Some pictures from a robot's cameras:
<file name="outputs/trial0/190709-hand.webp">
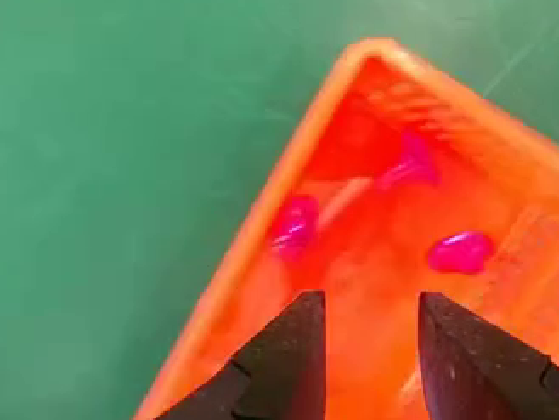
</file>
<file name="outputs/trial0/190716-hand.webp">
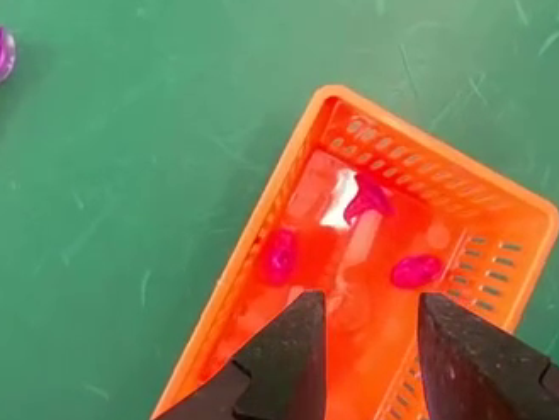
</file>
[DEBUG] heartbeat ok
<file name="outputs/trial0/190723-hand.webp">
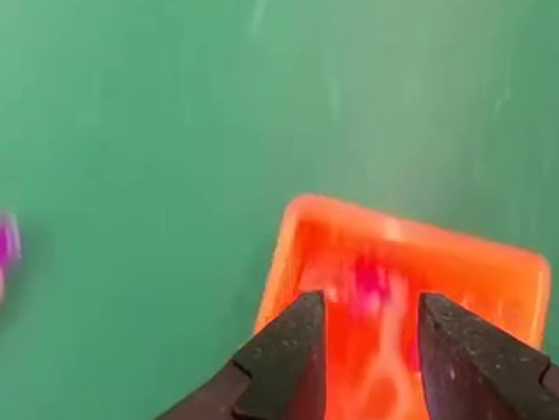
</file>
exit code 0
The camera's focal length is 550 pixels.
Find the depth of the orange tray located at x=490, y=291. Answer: around 0.250 meters
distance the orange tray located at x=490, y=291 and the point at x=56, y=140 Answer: around 0.222 meters
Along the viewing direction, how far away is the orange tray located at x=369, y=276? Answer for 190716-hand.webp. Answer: around 0.263 meters
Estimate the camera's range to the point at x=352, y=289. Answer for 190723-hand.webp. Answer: around 0.270 meters
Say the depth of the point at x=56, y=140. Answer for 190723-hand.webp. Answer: around 0.280 meters
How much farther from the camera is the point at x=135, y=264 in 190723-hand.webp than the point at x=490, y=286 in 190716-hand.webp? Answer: 0.041 meters
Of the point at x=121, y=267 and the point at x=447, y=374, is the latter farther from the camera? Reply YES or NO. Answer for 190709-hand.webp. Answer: NO
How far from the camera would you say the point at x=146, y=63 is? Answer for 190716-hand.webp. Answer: around 0.255 meters
